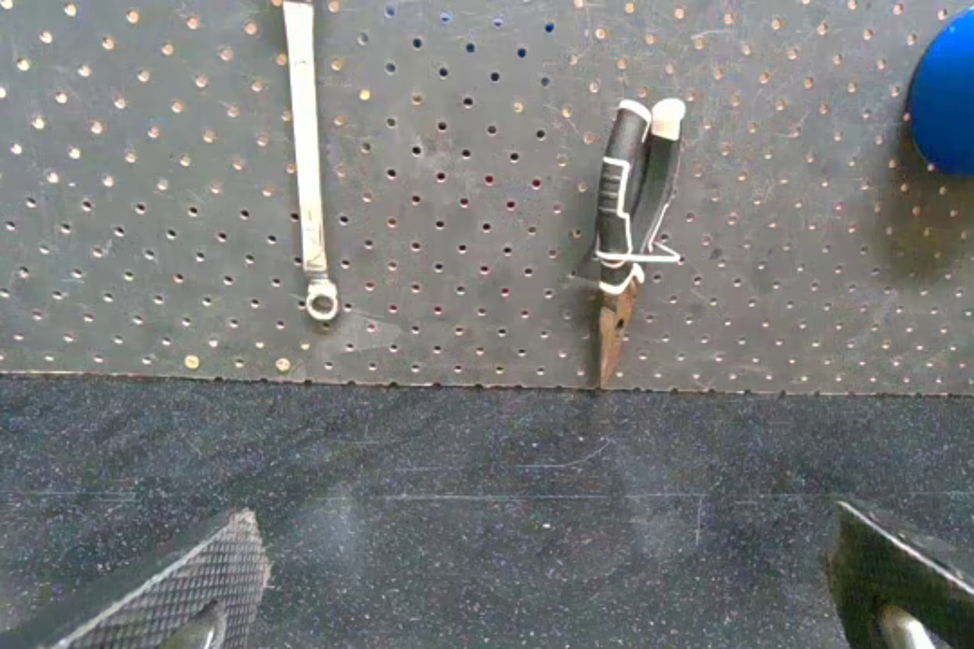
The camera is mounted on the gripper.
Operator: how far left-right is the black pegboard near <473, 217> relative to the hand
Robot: Left: 1.9 in
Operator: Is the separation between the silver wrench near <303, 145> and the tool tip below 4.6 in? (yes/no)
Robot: No
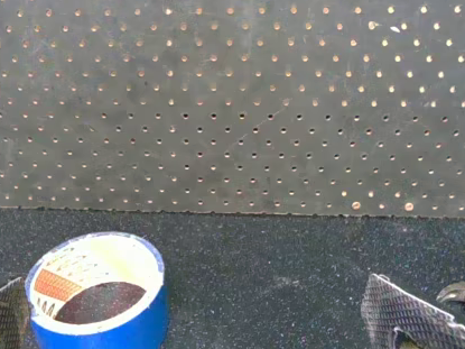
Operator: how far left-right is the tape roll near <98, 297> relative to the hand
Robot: Left: 3.2 in
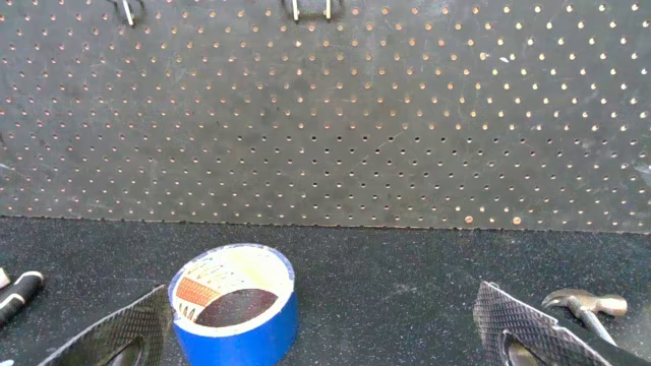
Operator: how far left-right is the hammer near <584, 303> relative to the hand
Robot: Right: 8.2 in
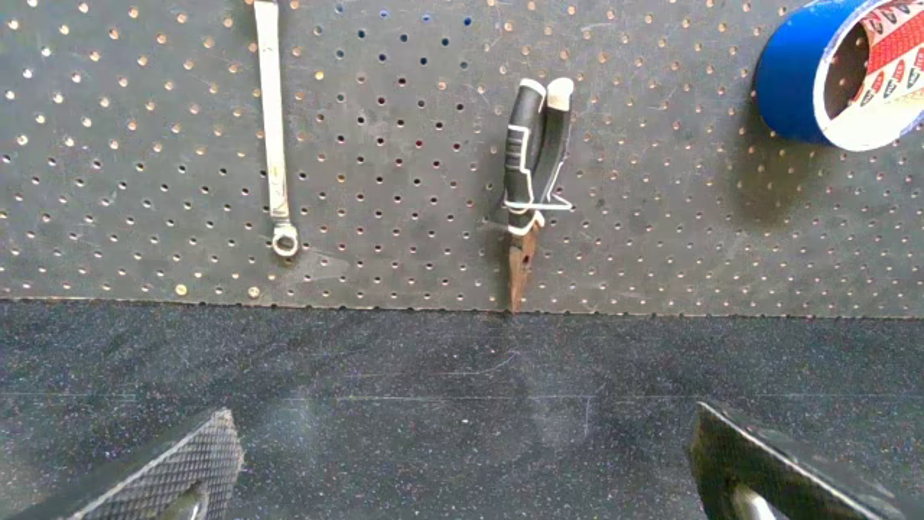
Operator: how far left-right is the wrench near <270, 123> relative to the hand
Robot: Left: 5.2 in
